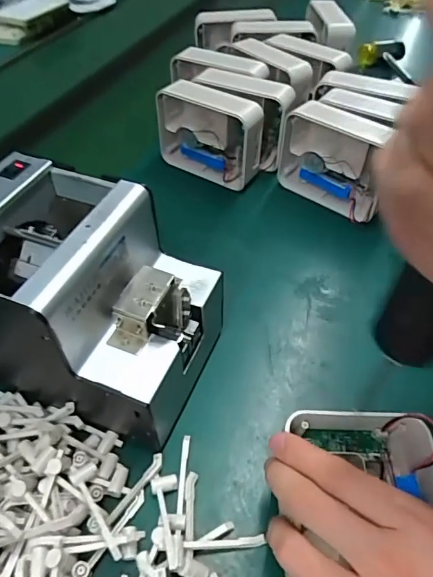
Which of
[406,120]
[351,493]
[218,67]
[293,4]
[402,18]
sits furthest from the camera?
[293,4]

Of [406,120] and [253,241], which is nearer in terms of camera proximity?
[406,120]

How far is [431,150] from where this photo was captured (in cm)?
14.0

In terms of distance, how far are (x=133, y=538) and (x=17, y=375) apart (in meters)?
0.152

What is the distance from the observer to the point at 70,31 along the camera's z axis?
923 mm

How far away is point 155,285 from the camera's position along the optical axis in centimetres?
30.7

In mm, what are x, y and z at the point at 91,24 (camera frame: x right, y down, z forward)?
(-275, -580, 968)

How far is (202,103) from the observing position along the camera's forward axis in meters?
0.489

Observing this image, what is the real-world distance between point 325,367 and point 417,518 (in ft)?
0.554

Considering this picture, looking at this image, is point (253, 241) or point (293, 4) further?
point (293, 4)

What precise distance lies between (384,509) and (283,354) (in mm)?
178

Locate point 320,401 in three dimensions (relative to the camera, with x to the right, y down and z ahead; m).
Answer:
(0.085, 0.092, 0.358)

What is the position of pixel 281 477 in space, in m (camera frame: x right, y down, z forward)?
(0.038, 0.110, 0.256)

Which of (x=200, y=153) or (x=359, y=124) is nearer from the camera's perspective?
(x=359, y=124)

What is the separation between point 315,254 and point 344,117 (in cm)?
14.7

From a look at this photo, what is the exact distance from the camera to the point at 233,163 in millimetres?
542

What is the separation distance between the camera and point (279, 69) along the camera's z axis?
1.787ft

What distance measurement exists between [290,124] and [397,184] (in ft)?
1.239

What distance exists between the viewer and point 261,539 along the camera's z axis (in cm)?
29.0

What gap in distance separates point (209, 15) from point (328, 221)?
1.231 ft

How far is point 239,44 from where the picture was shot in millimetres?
597

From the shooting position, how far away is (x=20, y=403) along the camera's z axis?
0.351 m

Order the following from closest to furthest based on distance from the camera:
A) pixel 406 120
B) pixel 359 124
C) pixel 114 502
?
pixel 406 120, pixel 114 502, pixel 359 124
